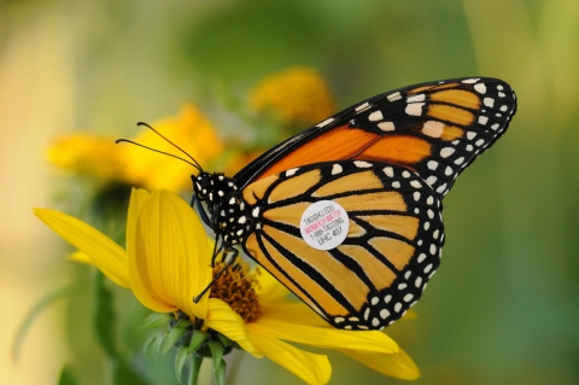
Operator: the depth at the yellow petal at (x=325, y=336), in inches? Return JSON.
Robot: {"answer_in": 5.9}
Operator: Tell me how far into the scene the white circular tag at (x=325, y=225) sits, measured from the camera. [inches] Return JSON.
Robot: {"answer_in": 6.5}
Operator: Give the depth of the monarch butterfly at (x=358, y=198) relative to the camera. [inches] Return JSON.
Robot: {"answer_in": 6.7}
Operator: By how much does the camera's distance to point (x=563, y=237) exceed its distance to point (x=436, y=114), in inches? Return JSON.
Robot: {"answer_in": 3.4}
Operator: Estimate depth: point (x=269, y=192). [inches] Return JSON.
Robot: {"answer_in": 6.5}
Operator: How far into the scene is point (x=135, y=249), counting from the camera, in inches? Return JSON.
Robot: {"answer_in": 5.5}
